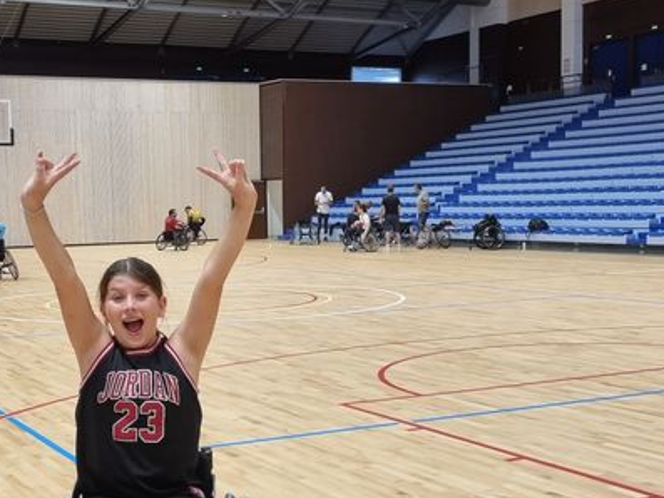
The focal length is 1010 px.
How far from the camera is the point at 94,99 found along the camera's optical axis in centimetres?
2467

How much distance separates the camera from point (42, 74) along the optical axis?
26.7 metres

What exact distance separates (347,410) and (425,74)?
25.9m

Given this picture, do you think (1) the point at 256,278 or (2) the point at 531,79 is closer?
(1) the point at 256,278

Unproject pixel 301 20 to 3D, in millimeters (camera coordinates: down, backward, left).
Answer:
(-6400, -28623, 862)

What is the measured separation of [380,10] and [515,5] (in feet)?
12.5

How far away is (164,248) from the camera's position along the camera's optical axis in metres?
22.5

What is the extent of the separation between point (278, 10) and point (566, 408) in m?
21.8

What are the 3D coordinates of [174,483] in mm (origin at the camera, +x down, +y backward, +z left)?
(538, -2280, 359)

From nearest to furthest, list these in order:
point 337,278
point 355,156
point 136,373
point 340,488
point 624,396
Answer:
1. point 136,373
2. point 340,488
3. point 624,396
4. point 337,278
5. point 355,156

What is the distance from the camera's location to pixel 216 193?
2660cm

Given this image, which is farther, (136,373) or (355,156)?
(355,156)

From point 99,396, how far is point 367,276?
40.2ft

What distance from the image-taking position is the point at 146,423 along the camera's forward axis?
7.40ft

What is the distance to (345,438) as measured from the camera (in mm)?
4852

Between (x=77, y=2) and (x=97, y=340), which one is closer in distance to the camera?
(x=97, y=340)

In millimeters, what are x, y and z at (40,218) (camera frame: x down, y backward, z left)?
(-72, -2293, 672)

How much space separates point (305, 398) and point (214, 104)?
21.1 m

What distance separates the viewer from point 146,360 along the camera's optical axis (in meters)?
2.34

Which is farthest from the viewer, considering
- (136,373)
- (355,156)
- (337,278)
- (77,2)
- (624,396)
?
(355,156)

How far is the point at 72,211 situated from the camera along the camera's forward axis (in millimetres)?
24412

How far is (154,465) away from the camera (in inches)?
88.7

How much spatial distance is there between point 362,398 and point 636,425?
1503 mm
